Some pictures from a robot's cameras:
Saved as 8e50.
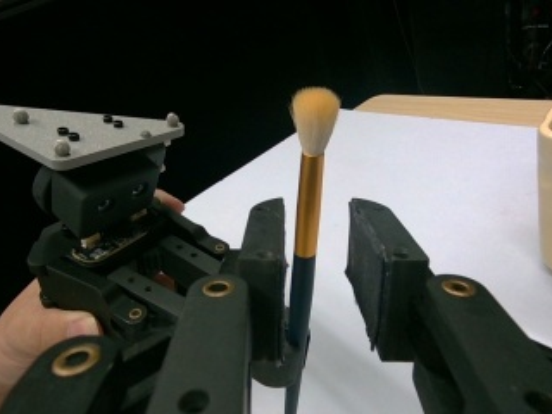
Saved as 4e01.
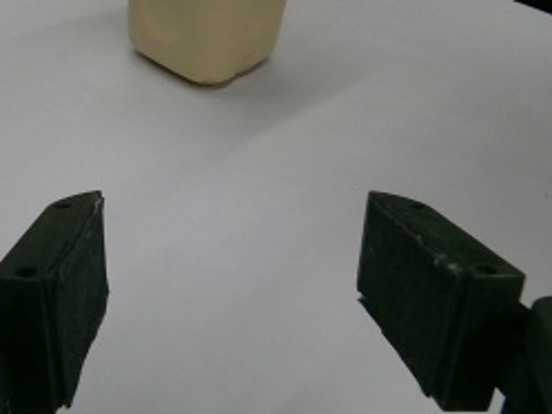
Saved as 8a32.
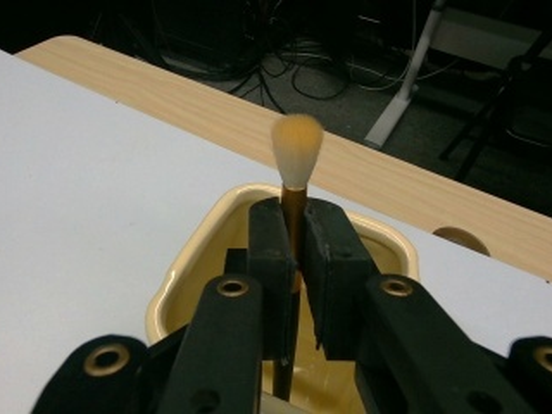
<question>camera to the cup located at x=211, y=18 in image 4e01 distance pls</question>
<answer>27.2 cm.</answer>
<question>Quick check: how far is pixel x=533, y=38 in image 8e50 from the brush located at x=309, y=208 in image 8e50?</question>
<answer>That's roughly 202.3 cm.</answer>
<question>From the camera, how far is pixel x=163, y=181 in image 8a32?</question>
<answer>The depth is 30.5 cm.</answer>
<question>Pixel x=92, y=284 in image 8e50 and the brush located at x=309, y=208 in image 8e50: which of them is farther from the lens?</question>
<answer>It would be pixel x=92, y=284 in image 8e50.</answer>
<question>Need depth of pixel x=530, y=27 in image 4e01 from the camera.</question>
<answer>That's 47.8 cm.</answer>
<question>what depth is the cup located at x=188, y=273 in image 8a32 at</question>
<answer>It's about 13.2 cm away.</answer>
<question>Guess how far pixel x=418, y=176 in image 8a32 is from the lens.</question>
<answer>Roughly 36.9 cm.</answer>
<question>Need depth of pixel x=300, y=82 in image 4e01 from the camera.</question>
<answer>The camera is 33.7 cm from pixel x=300, y=82 in image 4e01.</answer>
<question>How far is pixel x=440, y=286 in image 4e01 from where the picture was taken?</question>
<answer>Depth: 8.6 cm.</answer>
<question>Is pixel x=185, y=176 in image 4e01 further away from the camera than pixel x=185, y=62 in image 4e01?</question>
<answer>No.</answer>
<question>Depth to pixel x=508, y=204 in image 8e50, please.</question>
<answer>Its depth is about 31.8 cm.</answer>
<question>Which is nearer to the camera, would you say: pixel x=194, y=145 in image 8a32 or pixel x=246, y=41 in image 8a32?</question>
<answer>Going with pixel x=194, y=145 in image 8a32.</answer>
